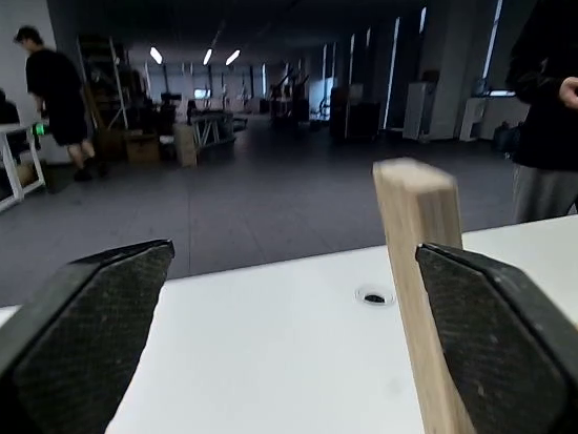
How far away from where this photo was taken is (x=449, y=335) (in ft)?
0.257

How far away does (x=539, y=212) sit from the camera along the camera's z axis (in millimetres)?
1077

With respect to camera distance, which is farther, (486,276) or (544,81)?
(544,81)

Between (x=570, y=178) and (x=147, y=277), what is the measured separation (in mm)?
1320

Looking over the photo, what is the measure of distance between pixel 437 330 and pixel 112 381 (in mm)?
83

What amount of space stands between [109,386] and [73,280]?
1.04 inches

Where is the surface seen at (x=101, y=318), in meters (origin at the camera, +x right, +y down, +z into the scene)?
(-0.040, 0.022, 0.069)

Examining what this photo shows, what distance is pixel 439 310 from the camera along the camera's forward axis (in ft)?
0.272

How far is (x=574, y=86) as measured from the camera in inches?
35.05

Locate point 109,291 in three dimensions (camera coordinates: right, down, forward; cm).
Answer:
(-4.0, 1.7, 7.2)

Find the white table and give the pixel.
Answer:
(229, 377)

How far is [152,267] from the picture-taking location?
3.58 inches

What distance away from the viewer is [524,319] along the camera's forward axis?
0.057 meters

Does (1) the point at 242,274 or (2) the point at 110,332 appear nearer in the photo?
(2) the point at 110,332

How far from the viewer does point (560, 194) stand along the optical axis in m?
1.028

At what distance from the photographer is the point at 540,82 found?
3.216 ft

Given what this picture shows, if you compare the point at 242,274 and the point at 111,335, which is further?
the point at 242,274
